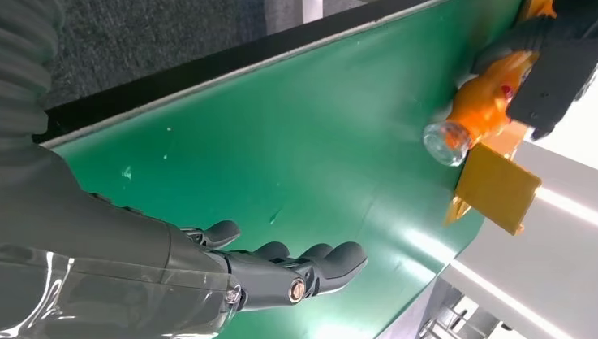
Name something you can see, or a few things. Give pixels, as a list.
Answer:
- bottle (478,103)

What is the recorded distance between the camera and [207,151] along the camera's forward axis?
9.89 inches

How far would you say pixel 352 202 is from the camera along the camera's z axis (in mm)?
421

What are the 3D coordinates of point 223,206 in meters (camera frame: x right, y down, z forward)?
(-0.062, 0.030, 0.286)

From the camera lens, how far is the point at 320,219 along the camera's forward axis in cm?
39.2

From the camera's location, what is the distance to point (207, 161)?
10.04 inches

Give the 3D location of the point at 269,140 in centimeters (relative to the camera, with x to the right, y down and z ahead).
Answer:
(-2.4, -2.4, 28.8)

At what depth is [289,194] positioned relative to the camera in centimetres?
33.5

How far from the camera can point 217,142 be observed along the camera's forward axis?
25.4 centimetres

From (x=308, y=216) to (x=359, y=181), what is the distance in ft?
0.253

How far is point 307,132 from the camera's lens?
31.3 cm

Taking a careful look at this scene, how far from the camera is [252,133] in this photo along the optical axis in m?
0.273
